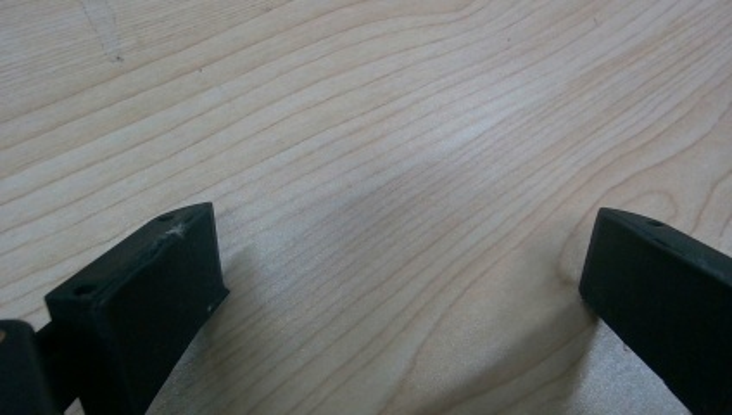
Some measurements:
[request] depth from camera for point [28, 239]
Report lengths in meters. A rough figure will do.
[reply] 0.11
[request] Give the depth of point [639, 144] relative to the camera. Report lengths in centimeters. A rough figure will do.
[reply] 13
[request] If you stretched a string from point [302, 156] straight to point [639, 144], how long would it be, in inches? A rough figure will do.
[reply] 5
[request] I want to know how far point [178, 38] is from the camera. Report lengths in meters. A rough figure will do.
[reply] 0.15
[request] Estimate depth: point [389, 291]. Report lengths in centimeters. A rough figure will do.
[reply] 11
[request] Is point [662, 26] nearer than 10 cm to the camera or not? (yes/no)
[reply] no
